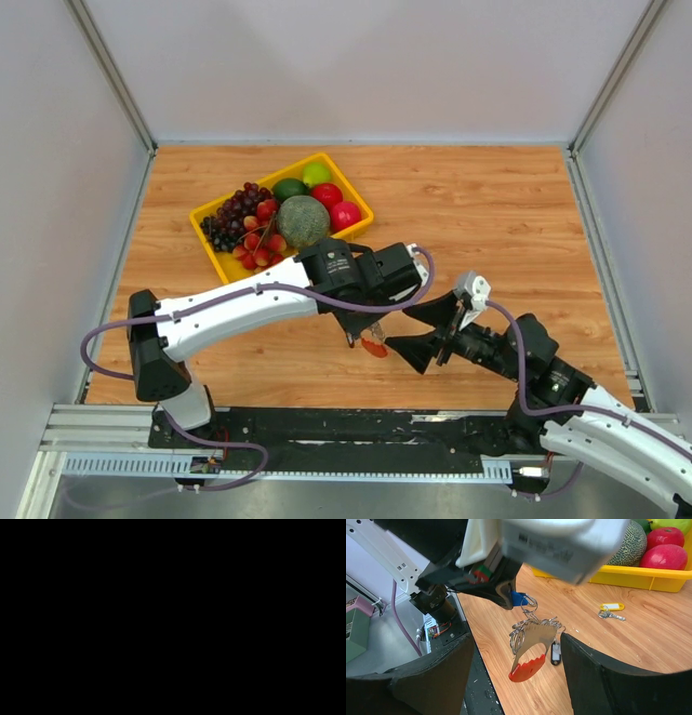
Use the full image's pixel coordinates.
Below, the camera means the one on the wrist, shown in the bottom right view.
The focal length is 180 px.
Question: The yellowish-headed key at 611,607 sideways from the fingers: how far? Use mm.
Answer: Right 212 mm.

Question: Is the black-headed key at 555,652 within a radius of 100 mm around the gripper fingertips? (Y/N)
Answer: N.

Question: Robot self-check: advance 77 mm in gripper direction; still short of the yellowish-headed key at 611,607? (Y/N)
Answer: Y.

